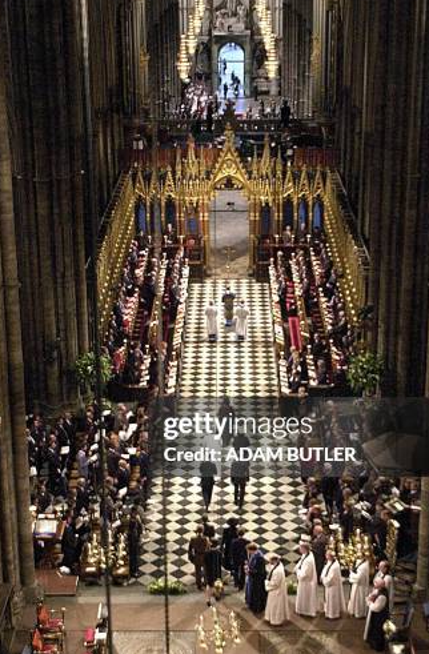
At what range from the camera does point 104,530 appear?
23.1ft

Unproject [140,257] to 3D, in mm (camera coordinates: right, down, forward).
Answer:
(-1951, -1828, 30749)

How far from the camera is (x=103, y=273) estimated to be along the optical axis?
26.2 m

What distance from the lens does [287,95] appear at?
51096 mm

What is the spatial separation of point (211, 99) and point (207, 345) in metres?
19.5

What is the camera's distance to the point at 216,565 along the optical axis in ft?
56.5

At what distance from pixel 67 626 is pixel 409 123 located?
408 inches

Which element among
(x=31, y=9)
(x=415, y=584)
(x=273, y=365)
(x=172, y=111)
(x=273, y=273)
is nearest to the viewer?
(x=415, y=584)

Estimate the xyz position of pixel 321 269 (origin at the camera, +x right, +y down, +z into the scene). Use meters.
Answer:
(2.74, -1.47, 29.82)

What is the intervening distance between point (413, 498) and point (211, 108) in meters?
18.5

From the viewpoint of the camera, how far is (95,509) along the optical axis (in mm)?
19245

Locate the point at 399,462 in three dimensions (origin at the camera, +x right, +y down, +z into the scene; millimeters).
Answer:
(2820, 2076, 17877)

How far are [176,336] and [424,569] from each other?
35.4 ft

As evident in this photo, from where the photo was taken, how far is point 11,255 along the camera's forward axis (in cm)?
1578

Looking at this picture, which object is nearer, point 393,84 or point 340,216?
point 393,84

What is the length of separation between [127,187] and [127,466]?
46.4 ft

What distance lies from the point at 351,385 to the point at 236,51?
39.0 meters

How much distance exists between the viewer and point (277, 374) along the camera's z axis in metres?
25.2

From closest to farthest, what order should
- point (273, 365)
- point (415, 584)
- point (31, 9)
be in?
point (415, 584), point (31, 9), point (273, 365)

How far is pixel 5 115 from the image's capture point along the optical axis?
15342 mm

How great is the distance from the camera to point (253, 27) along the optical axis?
56.5 m

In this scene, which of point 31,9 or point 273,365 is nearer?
point 31,9

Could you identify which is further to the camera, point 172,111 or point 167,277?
point 172,111
